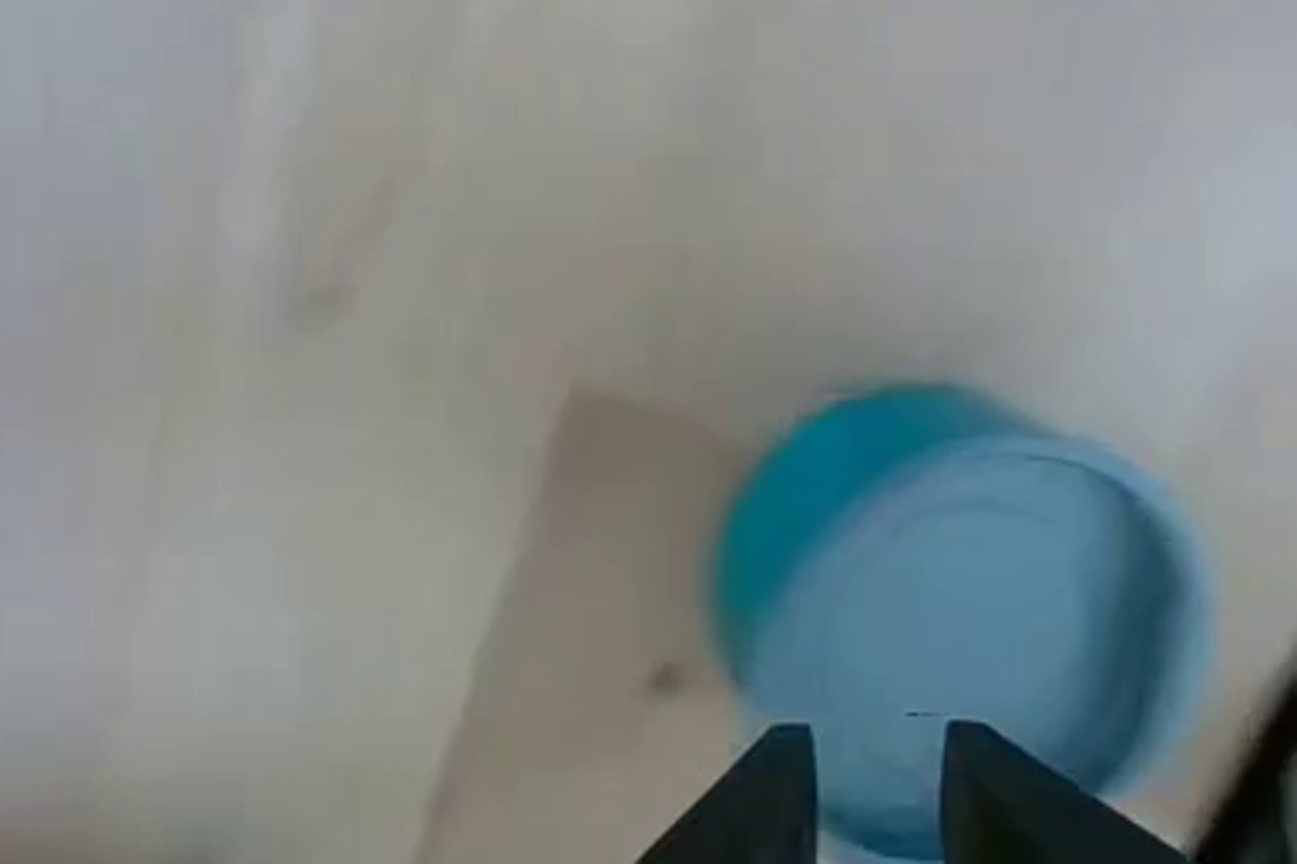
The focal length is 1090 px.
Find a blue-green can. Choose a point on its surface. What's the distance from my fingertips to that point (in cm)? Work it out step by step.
Where the fingertips would meet: pixel (866, 769), depth ≈ 11.0 cm
Blue-green can: pixel (959, 620), depth ≈ 14.8 cm
Forward = object depth - fingertip depth = 14.8 - 11.0 = 3.8 cm
Right of the fingertips ≈ 1.6 cm
Down from the fingertips ≈ -1.4 cm
Distance = sqrt(forward^2 + right^2 + down^2) = sqrt(3.8^2 + 1.6^2 + (-1.4)^2) = 4.4 cm
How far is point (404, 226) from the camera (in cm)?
13.7
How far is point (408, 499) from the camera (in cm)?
15.1
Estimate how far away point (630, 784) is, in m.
0.18
